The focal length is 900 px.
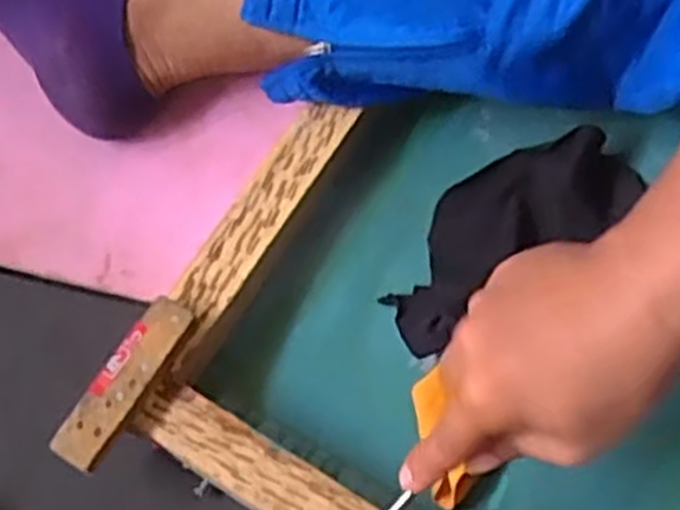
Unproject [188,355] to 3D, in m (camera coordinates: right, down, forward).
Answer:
(-0.090, 0.059, 0.533)

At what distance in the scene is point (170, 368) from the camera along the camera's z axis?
20.70 inches

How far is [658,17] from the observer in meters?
0.516

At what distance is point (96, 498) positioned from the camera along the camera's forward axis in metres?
0.520

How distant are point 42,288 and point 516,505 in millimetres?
330

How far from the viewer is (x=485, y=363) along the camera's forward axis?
0.399 metres

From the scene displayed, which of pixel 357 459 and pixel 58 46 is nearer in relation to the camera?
pixel 357 459

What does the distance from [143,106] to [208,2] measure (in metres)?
0.091

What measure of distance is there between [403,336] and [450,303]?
35 millimetres

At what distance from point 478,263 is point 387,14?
160 millimetres

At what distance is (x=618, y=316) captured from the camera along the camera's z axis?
38.4 cm

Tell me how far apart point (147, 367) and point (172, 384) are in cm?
2.2

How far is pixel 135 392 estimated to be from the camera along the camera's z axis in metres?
0.511

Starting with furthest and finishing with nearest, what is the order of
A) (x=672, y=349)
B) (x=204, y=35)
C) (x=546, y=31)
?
1. (x=204, y=35)
2. (x=546, y=31)
3. (x=672, y=349)

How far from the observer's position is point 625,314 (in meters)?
0.383

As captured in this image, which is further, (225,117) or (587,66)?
(225,117)

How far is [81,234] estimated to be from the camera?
61.4 cm

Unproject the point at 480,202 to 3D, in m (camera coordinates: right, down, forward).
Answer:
(0.090, -0.034, 0.582)

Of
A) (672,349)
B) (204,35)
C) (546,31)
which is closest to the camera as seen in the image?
(672,349)

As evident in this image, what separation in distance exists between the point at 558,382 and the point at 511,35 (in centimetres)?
22.8

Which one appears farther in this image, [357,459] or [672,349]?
[357,459]

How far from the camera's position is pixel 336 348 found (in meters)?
0.569

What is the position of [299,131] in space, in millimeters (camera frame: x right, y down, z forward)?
(-27, -81, 589)
